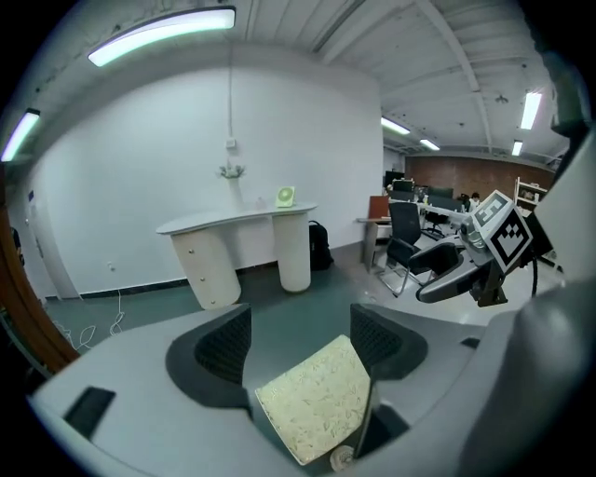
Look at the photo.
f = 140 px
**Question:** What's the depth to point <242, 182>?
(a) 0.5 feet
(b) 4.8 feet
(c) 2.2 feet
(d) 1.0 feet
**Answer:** b

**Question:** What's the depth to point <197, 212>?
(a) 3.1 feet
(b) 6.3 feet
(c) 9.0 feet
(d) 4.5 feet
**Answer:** d

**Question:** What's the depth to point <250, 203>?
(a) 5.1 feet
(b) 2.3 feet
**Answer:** a

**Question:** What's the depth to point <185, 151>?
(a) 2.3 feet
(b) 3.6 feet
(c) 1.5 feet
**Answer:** b

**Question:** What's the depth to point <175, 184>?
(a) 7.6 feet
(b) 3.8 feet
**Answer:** b

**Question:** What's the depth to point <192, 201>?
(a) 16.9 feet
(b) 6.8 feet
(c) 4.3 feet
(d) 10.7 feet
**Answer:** c

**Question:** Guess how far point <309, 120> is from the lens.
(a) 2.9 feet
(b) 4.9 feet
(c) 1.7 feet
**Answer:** b

